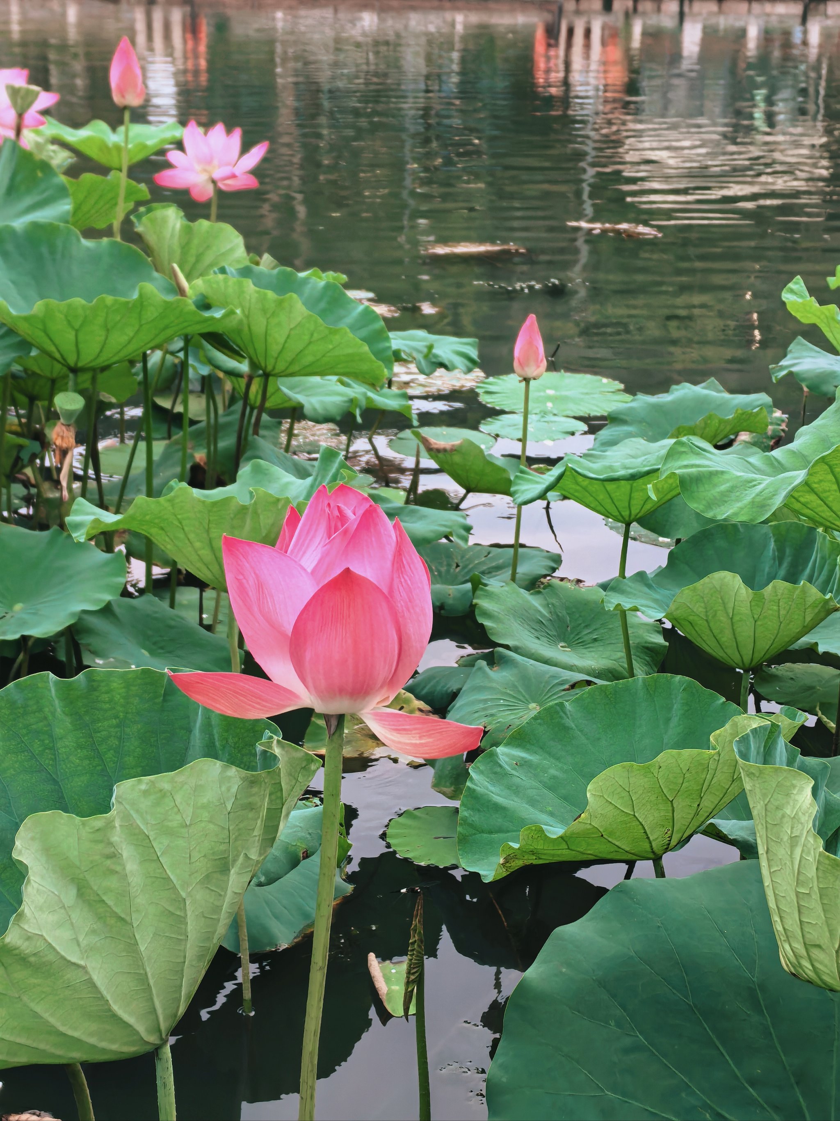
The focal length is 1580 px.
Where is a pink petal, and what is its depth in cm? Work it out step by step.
Location: (409, 606)
Endpoints: (398, 518), (402, 686)
Size in pixels = √((402 − 398)² + (686 − 518)²) = 168 px
True size ≈ 12.0 cm
Depth = focal length × true size ÷ size in pixels = 1580 × 12.0 ÷ 168 = 112.9 cm
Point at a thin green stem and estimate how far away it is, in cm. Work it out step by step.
Location: (522, 465)
Endpoints: (513, 580), (526, 380)
Size in pixels = √((526 − 513)² + (580 − 380)²) = 200 px
True size ≈ 26.8 cm
Depth = focal length × true size ÷ size in pixels = 1580 × 26.8 ÷ 200 = 211.7 cm
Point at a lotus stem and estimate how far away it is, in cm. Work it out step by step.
Location: (149, 463)
Endpoints: (144, 351), (149, 591)
Size in pixels = √((149 − 144)² + (591 − 351)²) = 240 px
True size ≈ 33.3 cm
Depth = focal length × true size ÷ size in pixels = 1580 × 33.3 ÷ 240 = 219.2 cm
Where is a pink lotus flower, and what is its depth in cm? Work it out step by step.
Location: (332, 623)
Endpoints: (282, 529), (405, 753)
Size in pixels = √((405 − 282)² + (753 − 529)²) = 256 px
True size ≈ 18.0 cm
Depth = focal length × true size ÷ size in pixels = 1580 × 18.0 ÷ 256 = 111.1 cm
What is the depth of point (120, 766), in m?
1.289
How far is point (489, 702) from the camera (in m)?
1.745
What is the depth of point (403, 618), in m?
1.121
